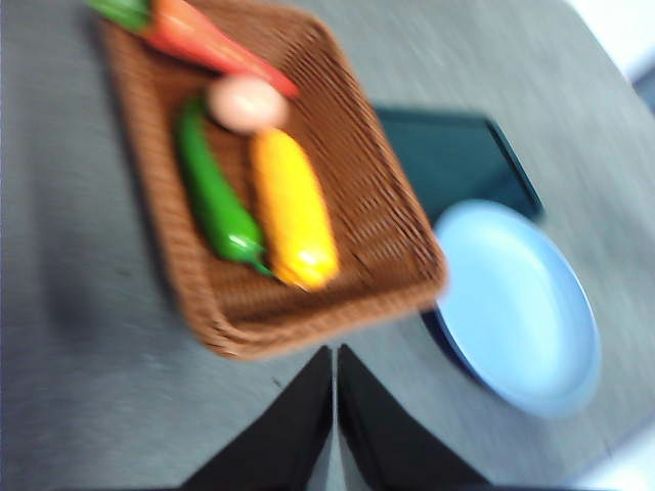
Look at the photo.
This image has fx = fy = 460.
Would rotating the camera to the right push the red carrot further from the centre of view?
yes
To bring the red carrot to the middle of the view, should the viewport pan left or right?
left
